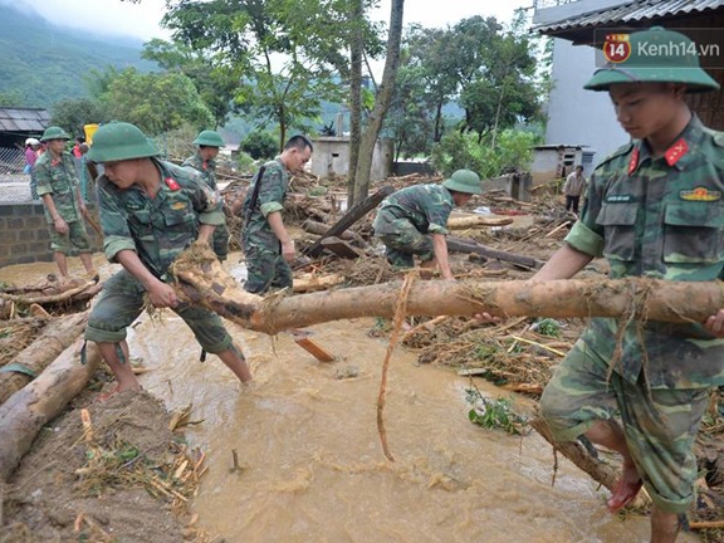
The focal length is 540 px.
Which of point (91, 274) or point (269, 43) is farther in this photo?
point (269, 43)

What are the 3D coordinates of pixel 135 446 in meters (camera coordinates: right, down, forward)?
(-1.26, 0.97, 2.97)

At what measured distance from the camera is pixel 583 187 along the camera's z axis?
13.9 m

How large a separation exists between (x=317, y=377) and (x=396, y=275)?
96.5 inches

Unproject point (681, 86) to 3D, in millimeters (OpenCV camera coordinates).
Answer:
(1087, -630, 1844)

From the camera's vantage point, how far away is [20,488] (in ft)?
8.59

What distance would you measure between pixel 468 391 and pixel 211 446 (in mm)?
1781

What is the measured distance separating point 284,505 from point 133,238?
6.21ft

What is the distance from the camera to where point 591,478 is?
2.83 m

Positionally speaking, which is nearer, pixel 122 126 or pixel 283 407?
pixel 122 126

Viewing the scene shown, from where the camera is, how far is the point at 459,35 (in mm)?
24930

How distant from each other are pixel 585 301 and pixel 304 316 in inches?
51.2

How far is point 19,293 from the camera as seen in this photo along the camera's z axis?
17.5 ft

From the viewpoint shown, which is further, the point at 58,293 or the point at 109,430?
the point at 58,293

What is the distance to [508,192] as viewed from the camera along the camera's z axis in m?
18.3

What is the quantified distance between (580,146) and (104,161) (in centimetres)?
2075

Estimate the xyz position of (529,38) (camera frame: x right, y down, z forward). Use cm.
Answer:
(732, -1018, 2360)

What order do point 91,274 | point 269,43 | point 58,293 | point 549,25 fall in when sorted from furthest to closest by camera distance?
point 269,43
point 549,25
point 91,274
point 58,293

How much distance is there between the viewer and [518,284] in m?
2.20

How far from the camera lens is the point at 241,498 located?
109 inches

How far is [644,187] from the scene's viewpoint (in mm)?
2030

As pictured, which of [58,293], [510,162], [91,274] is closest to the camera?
[58,293]

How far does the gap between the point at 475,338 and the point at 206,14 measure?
3442cm
